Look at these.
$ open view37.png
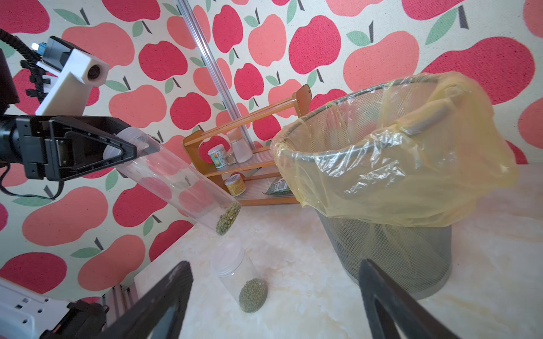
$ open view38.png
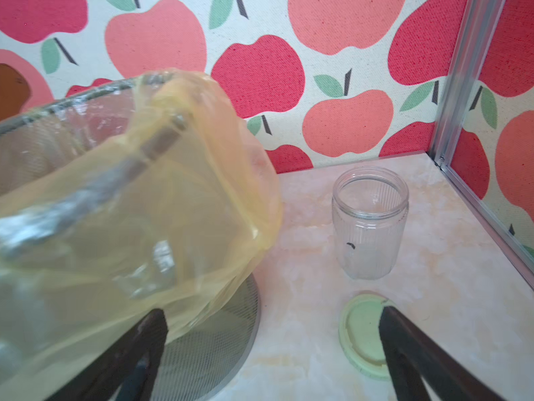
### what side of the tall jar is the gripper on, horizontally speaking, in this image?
left

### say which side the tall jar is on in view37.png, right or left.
left

